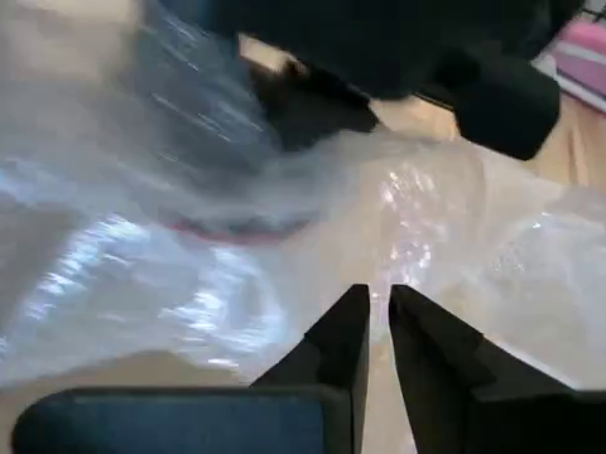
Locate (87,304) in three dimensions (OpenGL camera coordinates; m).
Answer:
(-0.103, -0.038, -0.206)

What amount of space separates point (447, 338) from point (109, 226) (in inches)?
7.61

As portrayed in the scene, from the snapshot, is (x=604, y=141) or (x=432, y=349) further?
(x=604, y=141)

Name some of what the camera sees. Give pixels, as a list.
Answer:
- bubble wrap [409, 227]

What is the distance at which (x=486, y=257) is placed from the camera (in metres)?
0.275

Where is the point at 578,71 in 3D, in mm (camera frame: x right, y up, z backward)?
(311, 177, -432)

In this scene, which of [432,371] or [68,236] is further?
[68,236]

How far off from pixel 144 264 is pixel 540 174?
0.346 meters

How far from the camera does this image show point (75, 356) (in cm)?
19.9

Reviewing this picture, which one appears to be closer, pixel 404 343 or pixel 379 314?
pixel 404 343

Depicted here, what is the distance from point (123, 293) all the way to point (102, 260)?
19mm

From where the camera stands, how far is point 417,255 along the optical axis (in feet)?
0.879

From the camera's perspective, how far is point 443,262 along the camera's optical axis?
10.61 inches

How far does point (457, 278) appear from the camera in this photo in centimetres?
26.6

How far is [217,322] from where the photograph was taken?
8.49 inches

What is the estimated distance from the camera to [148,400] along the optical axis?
0.035m

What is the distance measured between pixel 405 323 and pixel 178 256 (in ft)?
0.534

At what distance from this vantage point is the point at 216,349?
21.1cm
